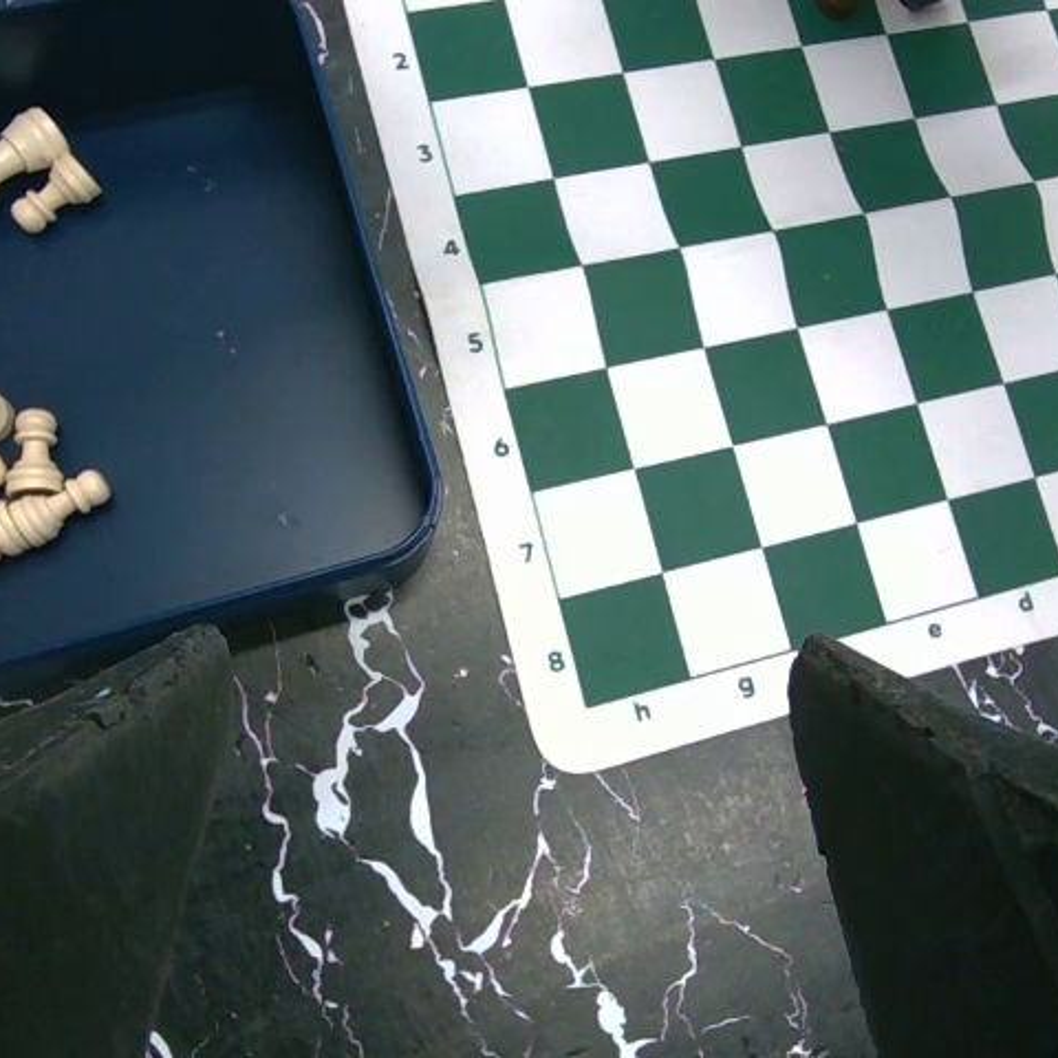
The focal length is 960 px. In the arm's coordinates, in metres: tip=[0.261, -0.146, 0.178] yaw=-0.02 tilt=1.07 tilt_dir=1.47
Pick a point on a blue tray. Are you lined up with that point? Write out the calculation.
Blue tray: pixel (179, 320)
Going straight down, the gripper lands at: (439, 687)
Error right in the image: about -0.088 m
Error up in the image: about 0.119 m
Image right, in the arm's axes = (cos(yaw), sin(yaw)) = (cos(-0.02), sin(-0.02)) = (1.000, -0.020)
Image up, in the arm's axes = (-sin(yaw), cos(yaw)) = (0.020, 1.000)
Move = error right * image right + error up * image up = -0.088 * (1.000, -0.020) + 0.119 * (0.020, 1.000) = (-0.086, 0.121) m
New position = tip + move = (0.261, -0.146) + (-0.086, 0.121) = (0.175, -0.025) m
Distance to move = sqrt((-0.086)^2 + 0.121^2) = 0.148 m
Lined up (within 0.02 m)? 0.148 >= 0.02, so no
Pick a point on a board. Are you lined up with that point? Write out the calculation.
Board: pixel (880, 391)
Going straight down, the gripper lands at: (439, 687)
Error right in the image: about 0.158 m
Error up in the image: about 0.106 m
Image right, in the arm's axes = (cos(yaw), sin(yaw)) = (cos(-0.02), sin(-0.02)) = (1.000, -0.020)
Image up, in the arm's axes = (-sin(yaw), cos(yaw)) = (0.020, 1.000)
Move = error right * image right + error up * image up = 0.158 * (1.000, -0.020) + 0.106 * (0.020, 1.000) = (0.160, 0.103) m
New position = tip + move = (0.261, -0.146) + (0.160, 0.103) = (0.421, -0.043) m
Distance to move = sqrt(0.160^2 + 0.103^2) = 0.190 m
Lined up (within 0.02 m)? 0.190 >= 0.02, so no
